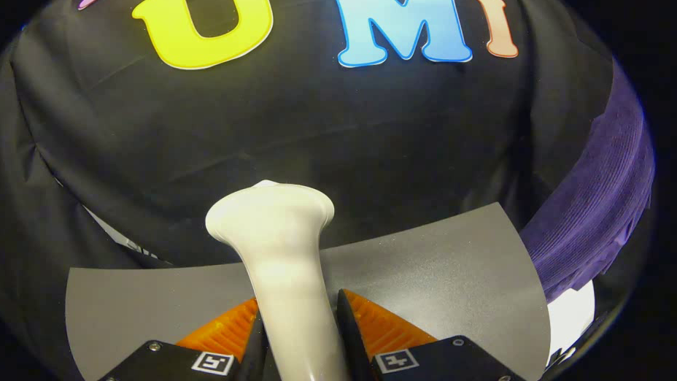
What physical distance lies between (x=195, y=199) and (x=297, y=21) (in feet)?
1.97

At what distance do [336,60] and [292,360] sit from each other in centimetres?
57.2

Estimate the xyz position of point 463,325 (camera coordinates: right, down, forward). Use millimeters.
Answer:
(100, 113, 135)

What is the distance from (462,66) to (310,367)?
705 mm

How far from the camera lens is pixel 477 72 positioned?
1.630ft

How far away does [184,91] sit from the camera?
16.05 inches

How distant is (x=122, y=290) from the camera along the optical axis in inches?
5.85

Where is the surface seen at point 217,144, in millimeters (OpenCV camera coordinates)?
(-294, -133, 527)

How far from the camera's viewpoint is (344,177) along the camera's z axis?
2.266 ft

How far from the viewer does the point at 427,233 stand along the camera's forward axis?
19.3 centimetres

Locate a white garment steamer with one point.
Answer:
(286, 254)

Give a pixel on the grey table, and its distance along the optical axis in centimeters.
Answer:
(450,268), 16.8 centimeters

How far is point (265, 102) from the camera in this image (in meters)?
0.50

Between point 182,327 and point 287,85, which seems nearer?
point 182,327

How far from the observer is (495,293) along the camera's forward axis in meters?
0.15

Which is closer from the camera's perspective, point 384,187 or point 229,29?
point 229,29

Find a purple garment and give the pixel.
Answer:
[596, 195]

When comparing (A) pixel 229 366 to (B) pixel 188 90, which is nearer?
(A) pixel 229 366

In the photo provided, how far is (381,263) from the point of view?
17.8cm

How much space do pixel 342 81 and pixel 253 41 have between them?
227mm
